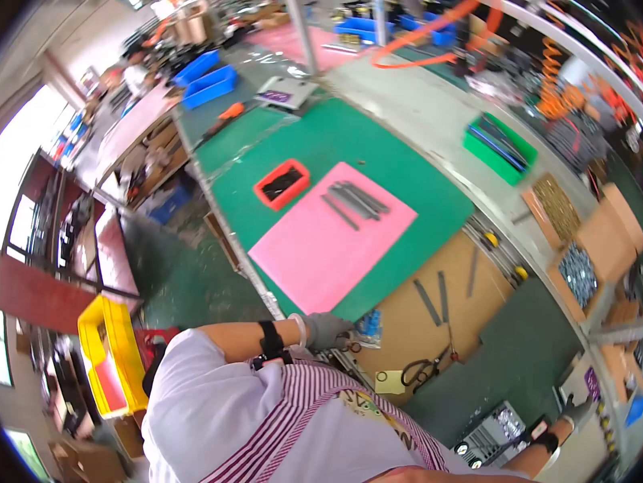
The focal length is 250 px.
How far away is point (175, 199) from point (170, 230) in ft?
0.86

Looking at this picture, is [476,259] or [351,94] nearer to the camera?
[476,259]

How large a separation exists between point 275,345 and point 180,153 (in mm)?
1724

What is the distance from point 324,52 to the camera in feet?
3.41

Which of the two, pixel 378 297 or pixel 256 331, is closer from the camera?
pixel 256 331

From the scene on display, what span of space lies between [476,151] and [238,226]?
0.81 m

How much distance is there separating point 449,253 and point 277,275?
483 millimetres

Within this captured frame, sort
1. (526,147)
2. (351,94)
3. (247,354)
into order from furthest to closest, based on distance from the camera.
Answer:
(351,94)
(526,147)
(247,354)

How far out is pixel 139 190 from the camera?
1.46 m

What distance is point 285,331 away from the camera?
1.247ft

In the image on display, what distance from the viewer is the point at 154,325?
4.879ft

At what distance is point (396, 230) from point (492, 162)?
0.41m

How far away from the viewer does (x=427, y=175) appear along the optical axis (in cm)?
67.4

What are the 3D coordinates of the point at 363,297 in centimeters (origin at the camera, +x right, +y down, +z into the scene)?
(10.3, 13.8, 59.2)

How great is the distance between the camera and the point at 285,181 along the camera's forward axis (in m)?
0.73

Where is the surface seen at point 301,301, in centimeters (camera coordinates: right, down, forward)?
(-4.9, 14.7, 59.5)

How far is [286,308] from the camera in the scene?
1.993ft

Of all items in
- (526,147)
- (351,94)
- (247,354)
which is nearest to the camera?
(247,354)

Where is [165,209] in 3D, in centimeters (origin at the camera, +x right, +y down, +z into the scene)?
(-132.1, -26.3, 176.6)

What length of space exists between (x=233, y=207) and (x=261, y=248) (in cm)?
23.1

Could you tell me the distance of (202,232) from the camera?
1.70m

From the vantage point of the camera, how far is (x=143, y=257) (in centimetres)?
175.6
